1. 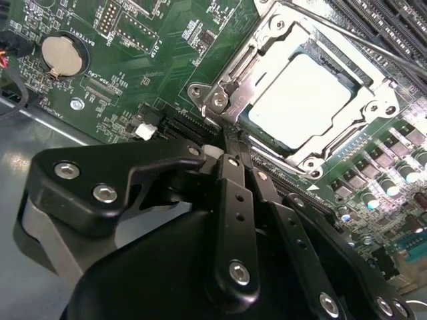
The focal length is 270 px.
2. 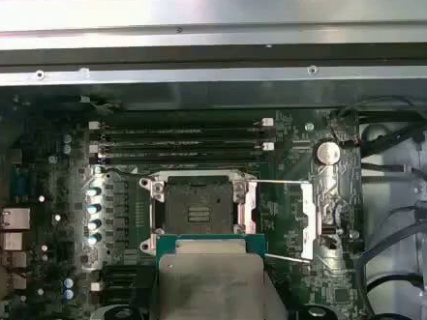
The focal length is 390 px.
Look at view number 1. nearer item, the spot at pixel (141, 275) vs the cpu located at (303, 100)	spot at pixel (141, 275)
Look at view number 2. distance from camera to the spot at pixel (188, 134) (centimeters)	33.7
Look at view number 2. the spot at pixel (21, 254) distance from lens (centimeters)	31.5
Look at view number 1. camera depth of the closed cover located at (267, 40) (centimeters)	12.5
